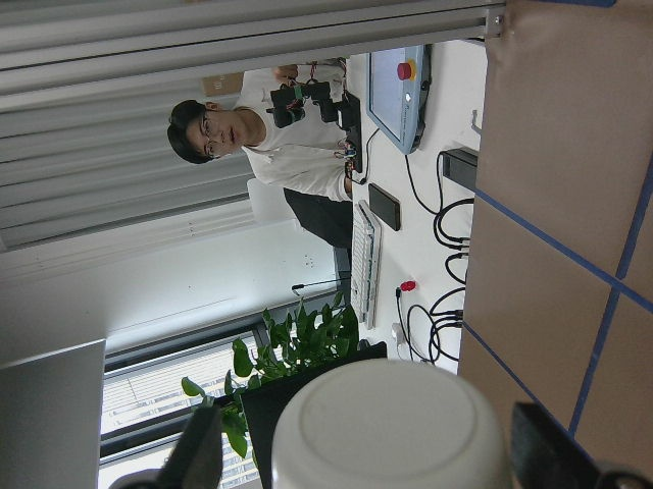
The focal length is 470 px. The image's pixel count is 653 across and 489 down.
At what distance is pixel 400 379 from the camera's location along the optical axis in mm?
130

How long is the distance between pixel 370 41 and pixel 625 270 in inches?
13.15

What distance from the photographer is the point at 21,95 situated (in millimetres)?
394

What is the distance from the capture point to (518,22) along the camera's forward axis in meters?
0.50

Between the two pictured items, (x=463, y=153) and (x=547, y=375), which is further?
(x=463, y=153)

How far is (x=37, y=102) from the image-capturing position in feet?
1.31

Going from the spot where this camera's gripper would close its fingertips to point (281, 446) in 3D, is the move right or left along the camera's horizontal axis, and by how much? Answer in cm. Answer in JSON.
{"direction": "left", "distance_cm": 2.4}

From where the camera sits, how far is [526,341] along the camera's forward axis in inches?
24.70

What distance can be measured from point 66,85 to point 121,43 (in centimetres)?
6.0

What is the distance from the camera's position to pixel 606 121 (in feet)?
1.41

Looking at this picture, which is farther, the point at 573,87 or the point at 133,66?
the point at 573,87

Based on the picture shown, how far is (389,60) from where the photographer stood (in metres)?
0.89

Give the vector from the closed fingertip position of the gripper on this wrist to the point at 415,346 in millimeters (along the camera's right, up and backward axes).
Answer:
(199, -205, -1029)

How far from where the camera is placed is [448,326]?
87.8 centimetres

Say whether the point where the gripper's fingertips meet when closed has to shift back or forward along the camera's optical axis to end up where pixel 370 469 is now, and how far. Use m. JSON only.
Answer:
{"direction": "back", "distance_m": 0.054}

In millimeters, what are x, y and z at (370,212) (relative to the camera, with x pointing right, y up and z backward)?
(102, 77, -1247)

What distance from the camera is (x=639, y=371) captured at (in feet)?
1.52

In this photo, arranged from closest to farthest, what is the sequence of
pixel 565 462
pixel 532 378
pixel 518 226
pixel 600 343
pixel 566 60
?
1. pixel 565 462
2. pixel 566 60
3. pixel 600 343
4. pixel 518 226
5. pixel 532 378

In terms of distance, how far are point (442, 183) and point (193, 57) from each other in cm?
55.5

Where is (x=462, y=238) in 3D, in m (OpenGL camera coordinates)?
(0.217, 0.005, -0.785)

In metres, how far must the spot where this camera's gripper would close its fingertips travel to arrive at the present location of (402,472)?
0.06

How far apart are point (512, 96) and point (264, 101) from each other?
1049 mm

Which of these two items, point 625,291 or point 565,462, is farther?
point 625,291

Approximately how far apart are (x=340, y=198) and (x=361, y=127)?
55.7 centimetres

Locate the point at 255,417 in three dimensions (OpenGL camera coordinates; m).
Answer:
(-0.153, -0.351, -0.941)

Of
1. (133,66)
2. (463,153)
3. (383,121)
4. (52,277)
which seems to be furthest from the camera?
(52,277)

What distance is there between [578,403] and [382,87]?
2.193 ft
